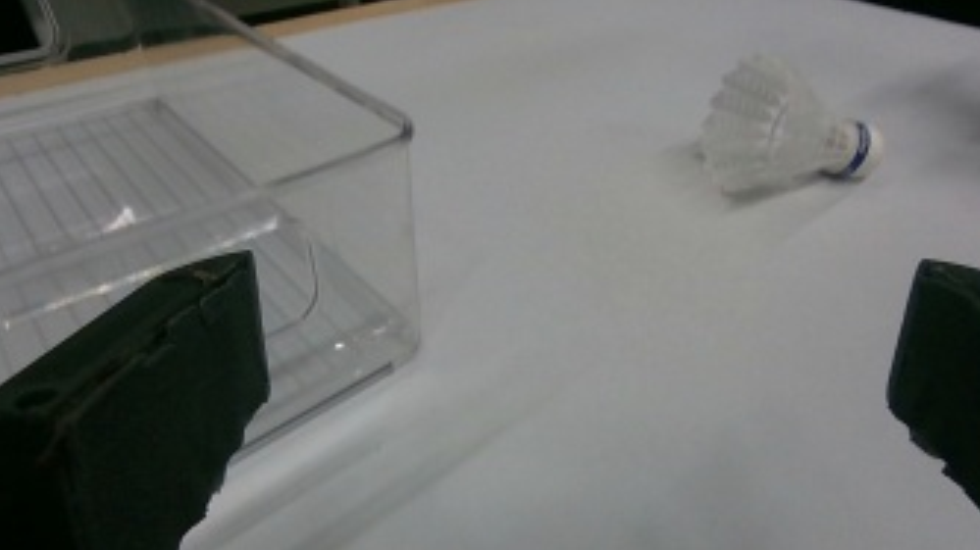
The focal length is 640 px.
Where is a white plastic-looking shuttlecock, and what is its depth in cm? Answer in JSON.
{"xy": [775, 139], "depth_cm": 27.7}
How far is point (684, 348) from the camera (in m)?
0.215
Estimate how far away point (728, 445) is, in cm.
18.5
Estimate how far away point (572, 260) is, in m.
0.251
